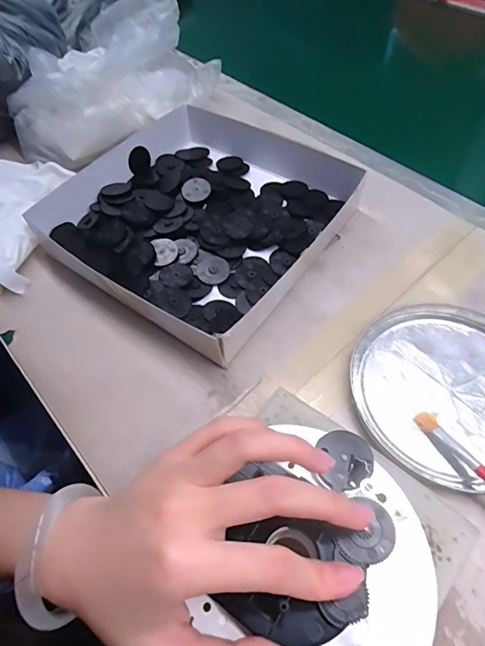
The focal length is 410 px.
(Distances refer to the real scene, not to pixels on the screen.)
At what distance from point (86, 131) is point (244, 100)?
0.191 m

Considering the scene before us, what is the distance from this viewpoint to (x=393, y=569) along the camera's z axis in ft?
0.602

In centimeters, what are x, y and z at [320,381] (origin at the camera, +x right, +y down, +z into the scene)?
(5.3, 4.0, 27.9)

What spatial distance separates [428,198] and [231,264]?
7.58 inches

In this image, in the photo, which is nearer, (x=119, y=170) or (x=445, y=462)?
(x=445, y=462)

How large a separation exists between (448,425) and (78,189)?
342 millimetres

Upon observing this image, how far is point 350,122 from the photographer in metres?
0.908

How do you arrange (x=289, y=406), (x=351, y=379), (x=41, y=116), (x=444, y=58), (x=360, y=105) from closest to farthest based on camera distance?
(x=289, y=406), (x=351, y=379), (x=41, y=116), (x=444, y=58), (x=360, y=105)

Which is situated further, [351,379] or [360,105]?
[360,105]

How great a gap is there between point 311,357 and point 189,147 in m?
0.282

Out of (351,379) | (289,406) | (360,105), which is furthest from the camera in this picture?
(360,105)

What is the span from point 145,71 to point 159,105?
0.111 ft

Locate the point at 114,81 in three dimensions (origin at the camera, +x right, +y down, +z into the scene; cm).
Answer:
(-11.9, -22.4, 37.7)

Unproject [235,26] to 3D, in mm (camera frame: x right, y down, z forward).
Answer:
(-13, -544, 747)

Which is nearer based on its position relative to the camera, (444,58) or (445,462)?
(445,462)

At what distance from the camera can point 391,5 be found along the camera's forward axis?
0.729 metres

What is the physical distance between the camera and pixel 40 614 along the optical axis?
0.193 metres

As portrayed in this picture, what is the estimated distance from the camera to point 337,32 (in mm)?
825

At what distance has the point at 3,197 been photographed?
0.367m

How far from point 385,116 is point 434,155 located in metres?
0.148

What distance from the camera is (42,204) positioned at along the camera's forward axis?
33.4cm

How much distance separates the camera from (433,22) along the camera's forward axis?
71.4 centimetres

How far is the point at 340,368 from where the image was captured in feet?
0.935
